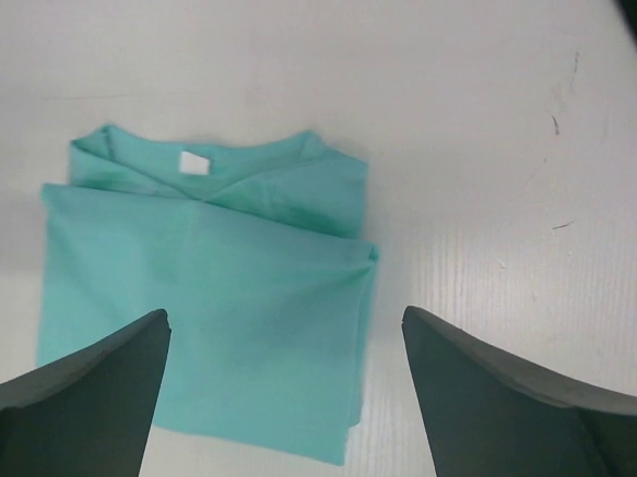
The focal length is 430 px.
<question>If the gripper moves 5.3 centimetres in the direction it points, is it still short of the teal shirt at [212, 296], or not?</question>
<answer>yes</answer>
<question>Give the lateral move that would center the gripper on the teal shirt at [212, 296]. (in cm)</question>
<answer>left: 5.7 centimetres</answer>
